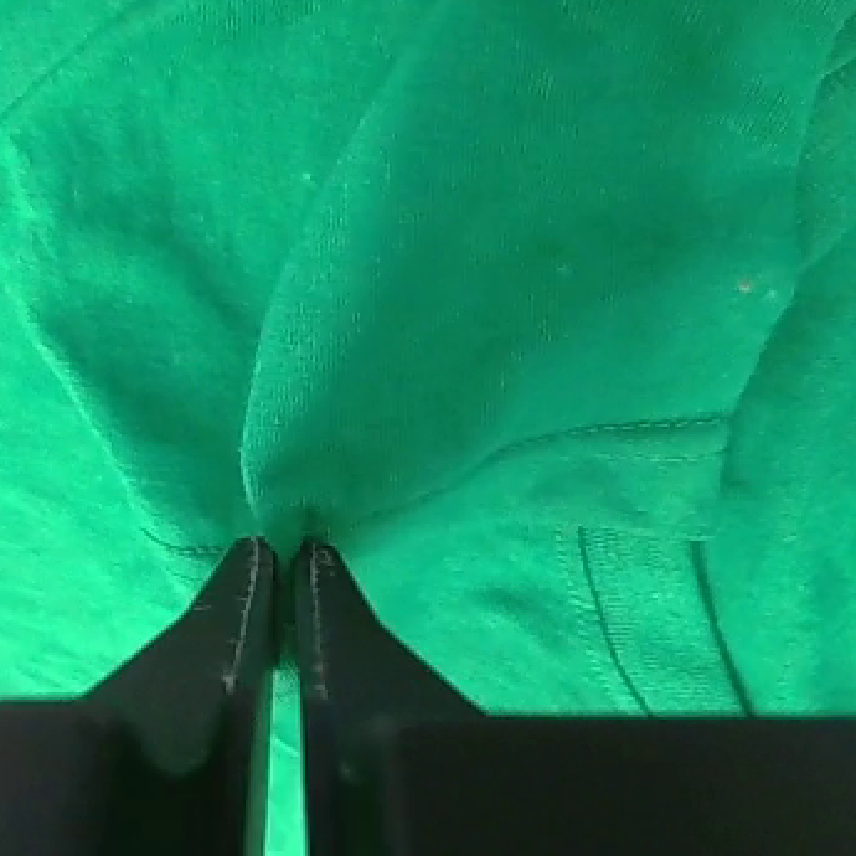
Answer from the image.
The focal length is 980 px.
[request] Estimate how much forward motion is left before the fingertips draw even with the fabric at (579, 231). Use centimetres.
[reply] 2.3 cm
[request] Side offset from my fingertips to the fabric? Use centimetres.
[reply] 4.0 cm right
